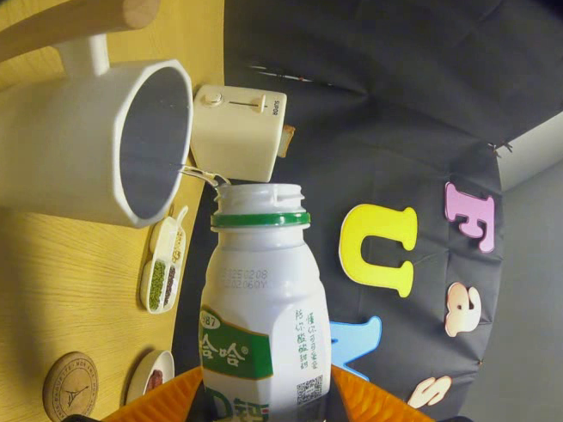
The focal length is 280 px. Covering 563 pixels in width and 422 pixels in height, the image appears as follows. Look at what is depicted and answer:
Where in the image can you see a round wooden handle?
(111, 12)

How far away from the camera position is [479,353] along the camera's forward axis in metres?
0.862

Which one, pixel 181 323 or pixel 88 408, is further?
pixel 181 323

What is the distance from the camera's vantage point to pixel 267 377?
8.4 centimetres

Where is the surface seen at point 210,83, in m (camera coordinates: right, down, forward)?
(-0.153, -0.337, 0.565)

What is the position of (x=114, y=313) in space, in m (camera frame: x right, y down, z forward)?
(-0.217, 0.143, 0.295)

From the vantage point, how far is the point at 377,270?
2.860ft

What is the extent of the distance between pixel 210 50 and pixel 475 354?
1521mm

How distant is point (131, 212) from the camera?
0.302 ft

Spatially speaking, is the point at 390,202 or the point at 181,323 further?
the point at 390,202

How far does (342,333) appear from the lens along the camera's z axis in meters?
0.777

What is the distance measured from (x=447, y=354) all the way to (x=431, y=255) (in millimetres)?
466

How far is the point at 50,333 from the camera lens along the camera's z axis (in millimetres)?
154

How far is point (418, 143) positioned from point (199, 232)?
95.5cm

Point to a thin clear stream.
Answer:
(204, 175)

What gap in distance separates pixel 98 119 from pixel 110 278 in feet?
0.935

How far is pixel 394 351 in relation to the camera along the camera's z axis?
0.791 m

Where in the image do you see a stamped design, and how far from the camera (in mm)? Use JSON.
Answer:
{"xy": [70, 385], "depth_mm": 162}

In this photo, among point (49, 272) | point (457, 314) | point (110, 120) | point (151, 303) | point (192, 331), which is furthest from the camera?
point (457, 314)

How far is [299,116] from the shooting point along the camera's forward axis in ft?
3.272
